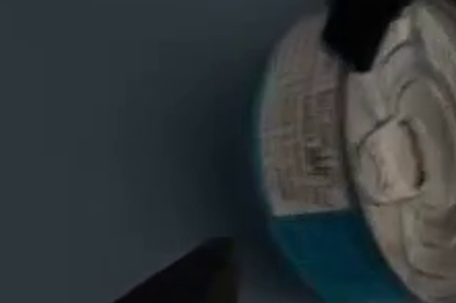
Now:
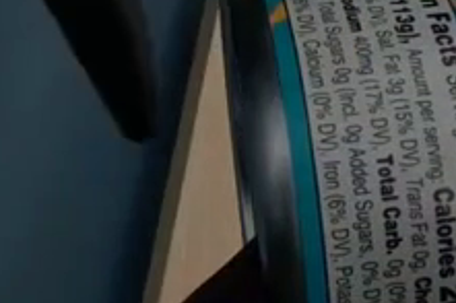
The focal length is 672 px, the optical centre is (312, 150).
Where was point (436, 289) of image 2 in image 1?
moved
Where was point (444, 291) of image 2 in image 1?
moved
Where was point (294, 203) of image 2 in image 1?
moved
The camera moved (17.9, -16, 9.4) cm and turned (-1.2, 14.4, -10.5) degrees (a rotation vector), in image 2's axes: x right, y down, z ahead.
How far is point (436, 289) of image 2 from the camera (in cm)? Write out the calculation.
Same point in image 1: it moved, so can't triangulate
Depth by eye ≈ 8.7 cm
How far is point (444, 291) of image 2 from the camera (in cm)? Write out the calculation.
Same point in image 1: it moved, so can't triangulate
Depth by eye ≈ 8.7 cm
